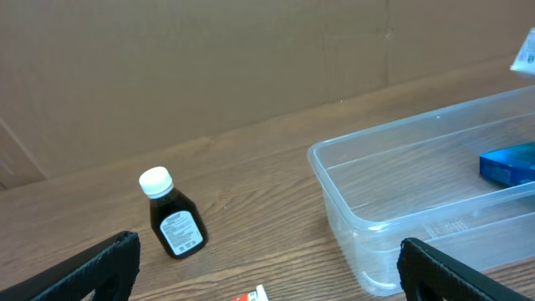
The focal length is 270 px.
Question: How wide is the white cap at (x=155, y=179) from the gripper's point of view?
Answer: 3.0cm.

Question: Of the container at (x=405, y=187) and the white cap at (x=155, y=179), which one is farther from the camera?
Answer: The container.

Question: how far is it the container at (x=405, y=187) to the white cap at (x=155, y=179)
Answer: 29.6cm.

